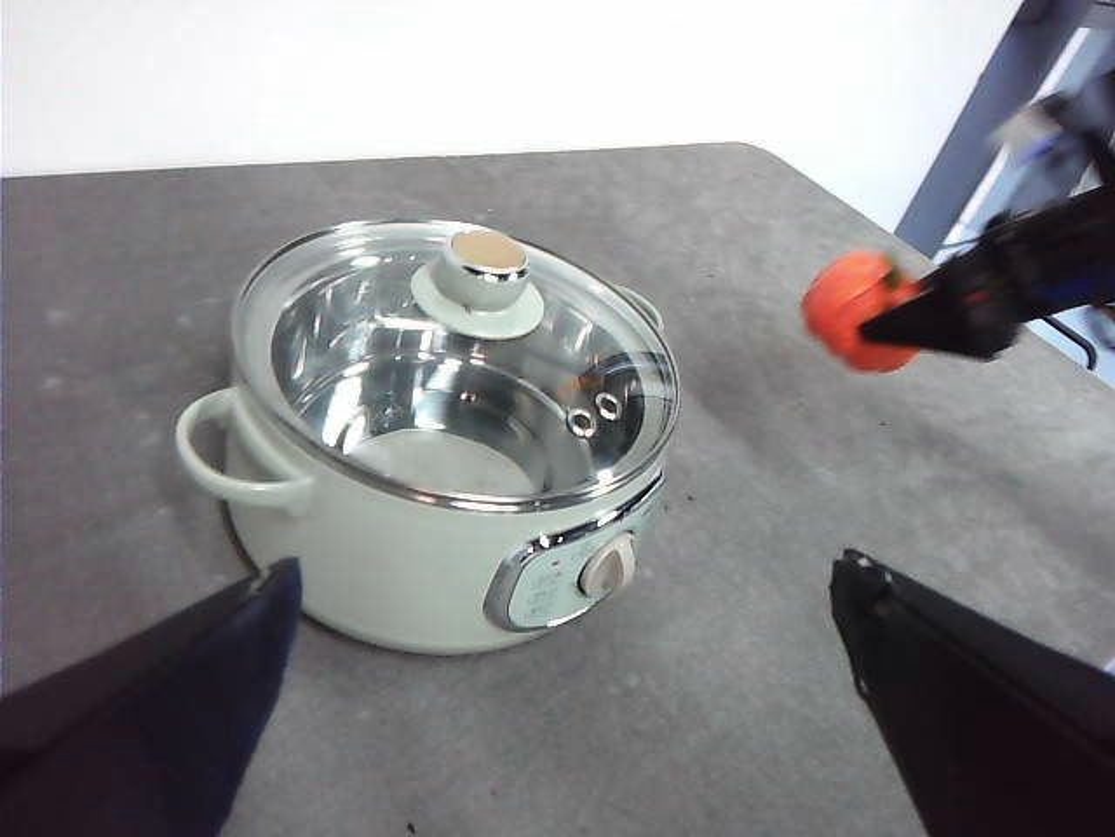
the pot, width
Answer:
9.2in
Checking: how far is the lid from my camera right now?
Answer:
20.8in
The pot at (x=446, y=410) to the lid at (x=459, y=367), how far?
Answer:
1.5in
